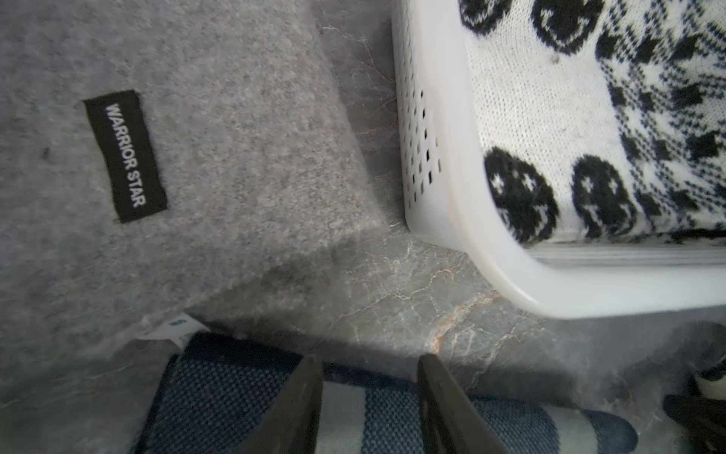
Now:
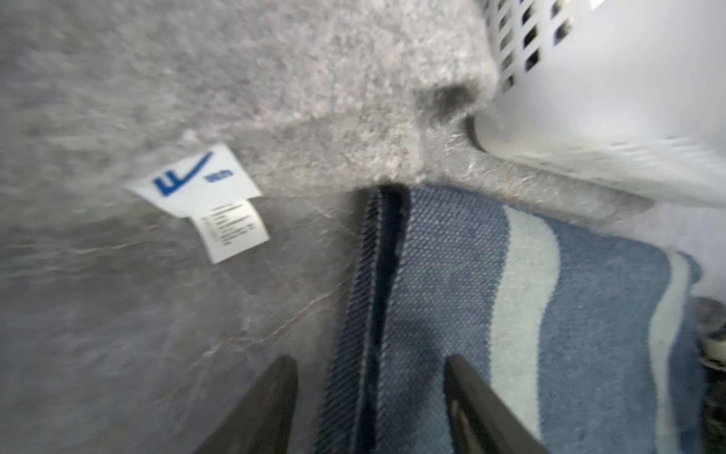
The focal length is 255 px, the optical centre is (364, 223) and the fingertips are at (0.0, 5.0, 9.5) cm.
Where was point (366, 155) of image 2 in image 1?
[277, 300]
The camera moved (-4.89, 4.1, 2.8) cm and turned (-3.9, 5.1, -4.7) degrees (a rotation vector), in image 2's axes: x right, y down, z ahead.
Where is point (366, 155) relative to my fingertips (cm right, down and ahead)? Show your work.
In image 1: (277, 300)
Lens distortion: small, but non-square pixels can throw off triangulation
Depth by eye ≈ 7.8 cm
Right of the camera = (x − centre x) × depth ÷ focal length = (366 − 364) × 7.8 ÷ 255 = 0.1 cm
Down from the camera = (y − centre y) × depth ÷ focal length = (155 − 223) × 7.8 ÷ 255 = -2.1 cm
From the fingertips = (right, down, depth) − fingertips = (0.1, -2.1, 7.8) − (0.0, 5.0, 9.5) = (0.1, -7.1, -1.7) cm
Between the fingers? no
